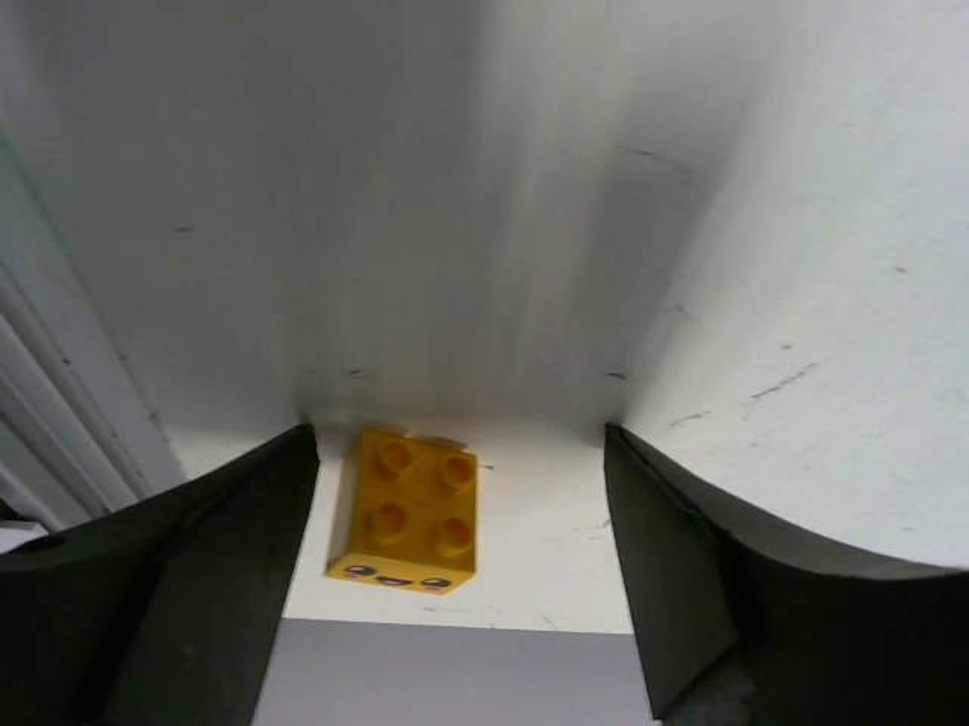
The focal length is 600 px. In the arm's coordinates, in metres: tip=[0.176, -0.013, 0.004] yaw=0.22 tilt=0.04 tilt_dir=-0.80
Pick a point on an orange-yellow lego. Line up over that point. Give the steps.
Orange-yellow lego: pixel (406, 511)
Where the gripper would land: (459, 437)
Offset right in the picture ≈ -0.011 m
Offset up in the picture ≈ 0.004 m
Picture right, in the arm's axes = (cos(yaw), sin(yaw)) = (cos(0.22), sin(0.22)) = (0.976, 0.218)
Picture up, in the arm's axes = (-sin(yaw), cos(yaw)) = (-0.218, 0.976)
Move = offset right · picture right + offset up · picture up = -0.011 · (0.976, 0.218) + 0.004 · (-0.218, 0.976) = (-0.012, 0.002) m
Target = tip + move = (0.176, -0.013) + (-0.012, 0.002) = (0.164, -0.011) m
Distance to move = √((-0.012)² + 0.002²) = 0.012 m
Lined up already (within 0.02 m)? 0.012 < 0.02, so yes
